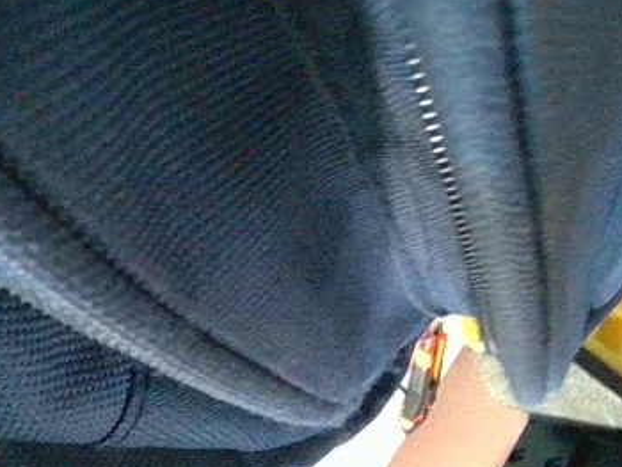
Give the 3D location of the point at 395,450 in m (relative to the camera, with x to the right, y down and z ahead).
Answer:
(0.088, 0.228, 0.741)

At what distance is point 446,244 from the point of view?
0.11m

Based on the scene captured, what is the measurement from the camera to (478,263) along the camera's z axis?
10.7 cm

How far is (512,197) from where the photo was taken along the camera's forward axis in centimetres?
9.6

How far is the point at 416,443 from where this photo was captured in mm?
815

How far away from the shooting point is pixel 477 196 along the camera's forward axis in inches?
3.77

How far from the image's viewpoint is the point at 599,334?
19.3 cm

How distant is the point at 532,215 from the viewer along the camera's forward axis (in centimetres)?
9.9

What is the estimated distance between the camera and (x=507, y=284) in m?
0.11

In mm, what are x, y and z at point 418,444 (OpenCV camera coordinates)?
(122, 243, 814)

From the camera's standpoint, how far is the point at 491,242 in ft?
0.33
